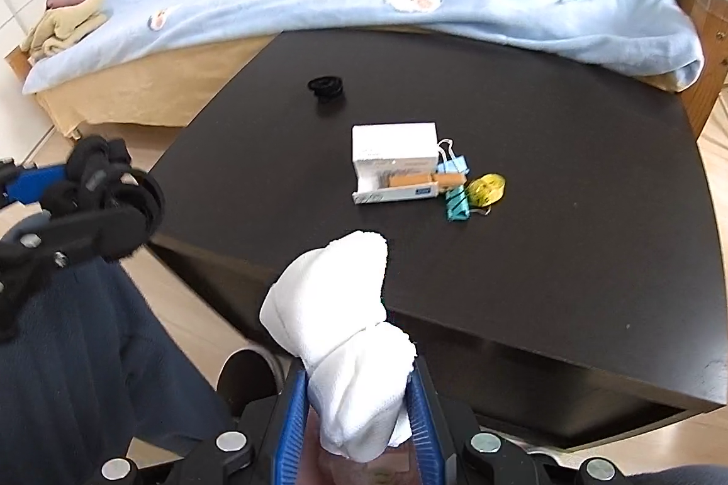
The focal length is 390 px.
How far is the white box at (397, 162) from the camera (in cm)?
30.1
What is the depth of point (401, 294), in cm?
26.4
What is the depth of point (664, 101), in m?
0.323
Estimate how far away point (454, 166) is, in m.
0.300
